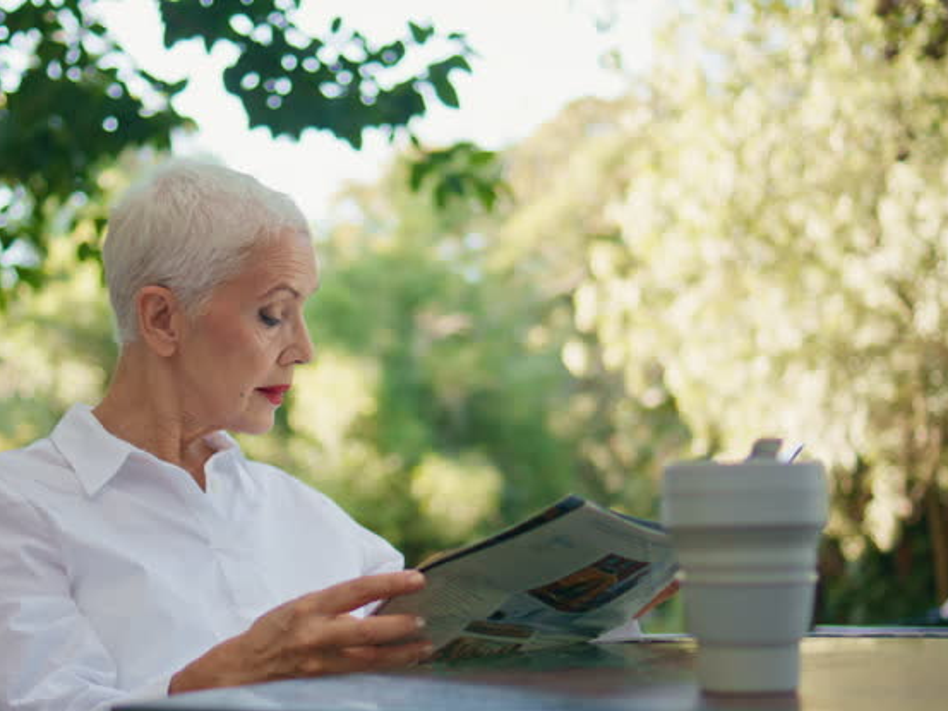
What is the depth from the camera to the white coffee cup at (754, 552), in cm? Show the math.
Opposite edges: (759, 441), (759, 695)
True size across the view ~ 16.5 cm
Apparent size = 695 - 441 = 254 px
Focal length ~ 1530 px
Depth = focal length * true size / apparent size = 1530 * 16.5 / 254 = 99.4 cm
